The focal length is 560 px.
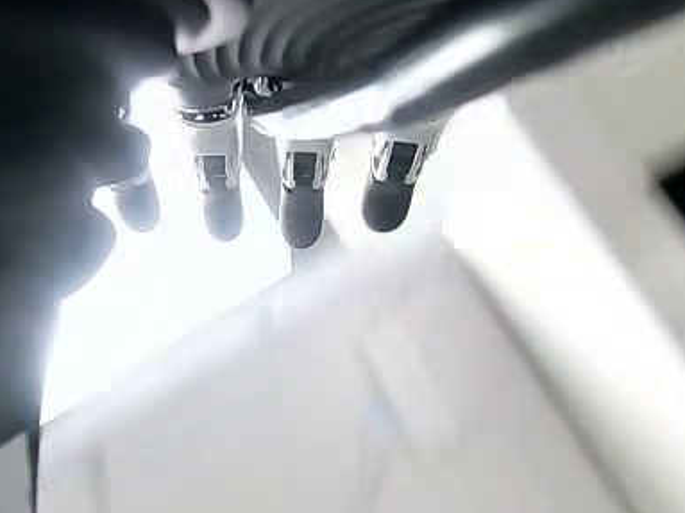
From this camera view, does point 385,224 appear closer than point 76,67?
No

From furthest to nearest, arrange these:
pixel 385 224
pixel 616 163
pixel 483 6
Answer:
pixel 616 163, pixel 385 224, pixel 483 6

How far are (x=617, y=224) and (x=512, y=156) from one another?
0.342 feet

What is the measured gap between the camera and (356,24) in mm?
82

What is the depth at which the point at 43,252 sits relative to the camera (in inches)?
2.39

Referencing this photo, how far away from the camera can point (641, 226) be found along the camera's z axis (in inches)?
15.04

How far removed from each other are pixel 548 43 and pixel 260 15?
40mm

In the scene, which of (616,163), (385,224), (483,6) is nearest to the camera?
(483,6)

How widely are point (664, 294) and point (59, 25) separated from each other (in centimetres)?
39.4

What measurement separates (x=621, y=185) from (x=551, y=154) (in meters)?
0.04

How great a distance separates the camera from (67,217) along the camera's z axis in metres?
0.06

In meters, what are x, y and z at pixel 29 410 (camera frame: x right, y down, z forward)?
(-0.040, 0.020, 0.067)

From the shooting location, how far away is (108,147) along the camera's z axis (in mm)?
65

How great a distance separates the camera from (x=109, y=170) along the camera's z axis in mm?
67

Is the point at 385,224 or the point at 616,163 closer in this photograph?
the point at 385,224

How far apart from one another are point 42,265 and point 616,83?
432 mm

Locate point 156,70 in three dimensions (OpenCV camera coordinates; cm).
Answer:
(-2.3, -2.3, 7.0)

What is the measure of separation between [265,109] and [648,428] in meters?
0.54

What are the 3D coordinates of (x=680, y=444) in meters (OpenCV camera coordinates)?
(0.245, 0.140, 0.448)

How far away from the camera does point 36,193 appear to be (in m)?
0.06

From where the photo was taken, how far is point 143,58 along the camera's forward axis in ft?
0.21

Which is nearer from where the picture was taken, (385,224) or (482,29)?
(482,29)

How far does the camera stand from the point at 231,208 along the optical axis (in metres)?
0.19
